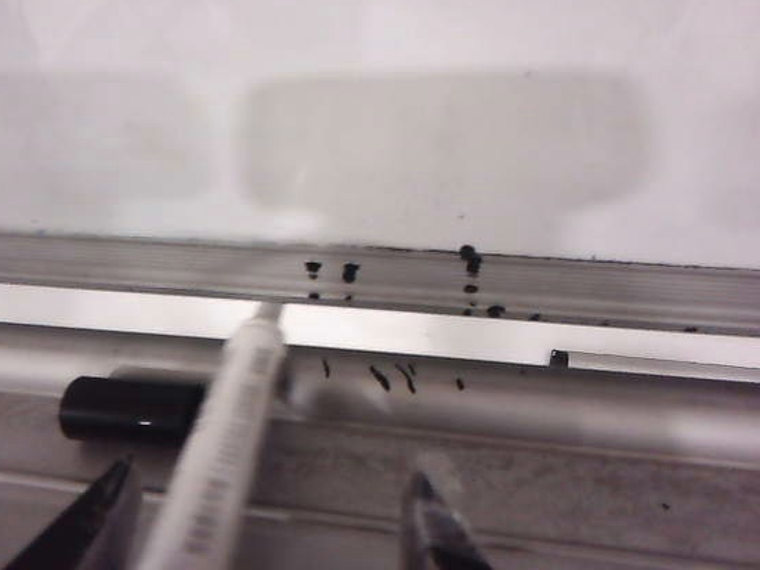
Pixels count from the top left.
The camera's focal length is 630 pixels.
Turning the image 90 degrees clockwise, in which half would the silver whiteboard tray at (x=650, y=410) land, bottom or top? bottom
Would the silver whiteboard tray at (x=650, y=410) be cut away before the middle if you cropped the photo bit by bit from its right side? yes
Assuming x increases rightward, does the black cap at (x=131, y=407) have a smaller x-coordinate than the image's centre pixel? yes
